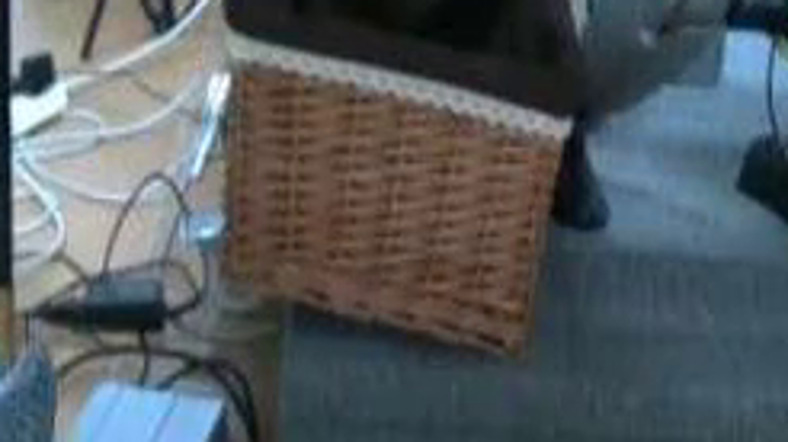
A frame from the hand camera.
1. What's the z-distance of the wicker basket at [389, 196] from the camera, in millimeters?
939 millimeters
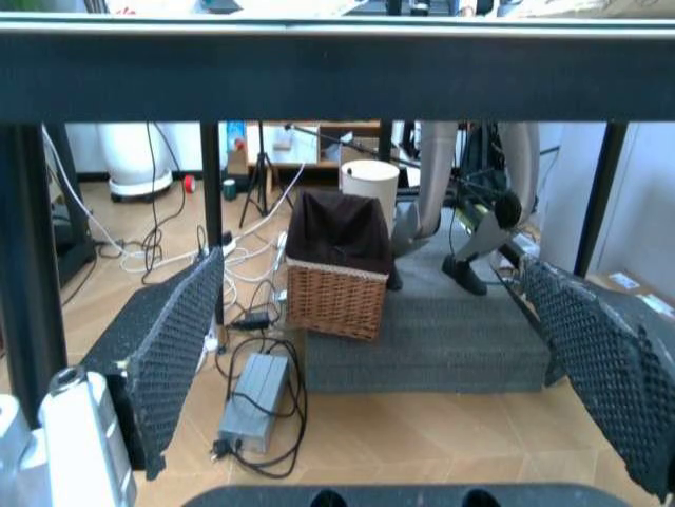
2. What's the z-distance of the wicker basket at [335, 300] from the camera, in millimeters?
1045 millimeters
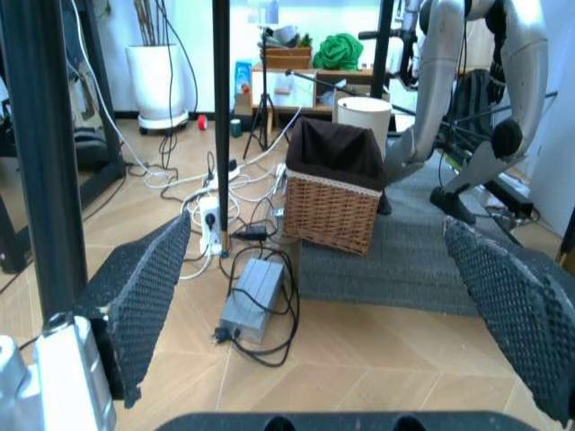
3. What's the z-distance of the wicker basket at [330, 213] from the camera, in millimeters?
953 millimeters
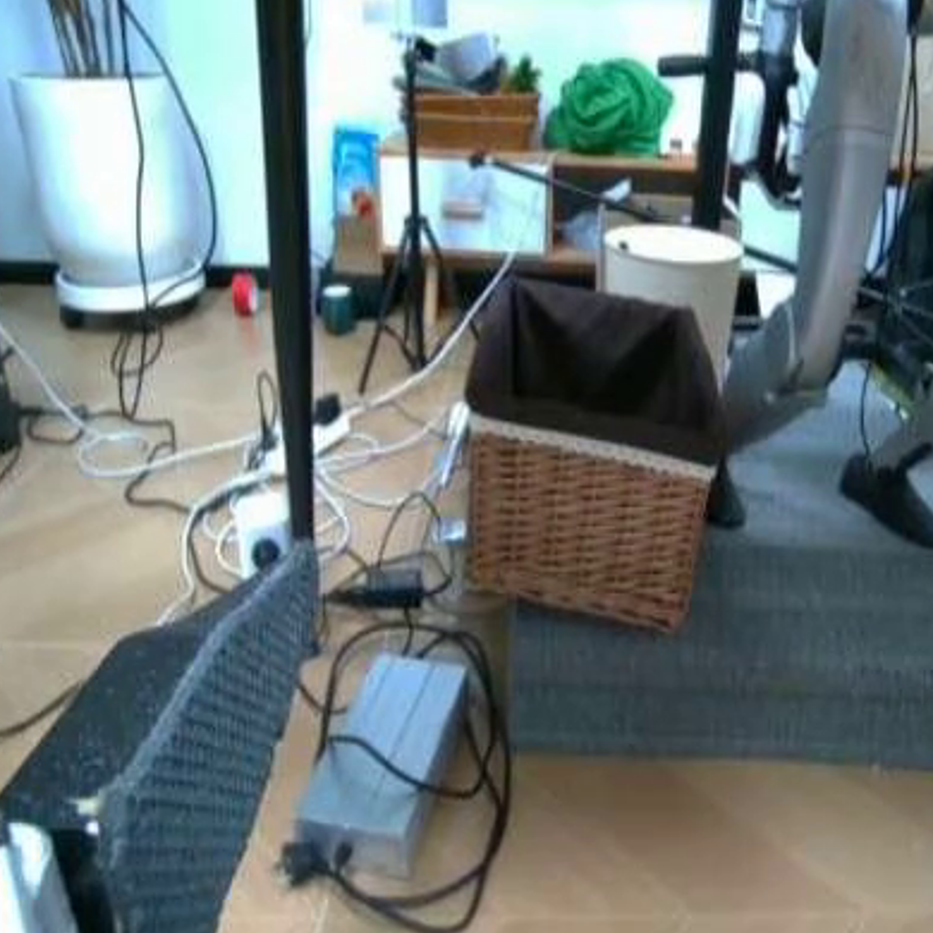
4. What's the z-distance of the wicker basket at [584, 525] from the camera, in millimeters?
974 millimeters
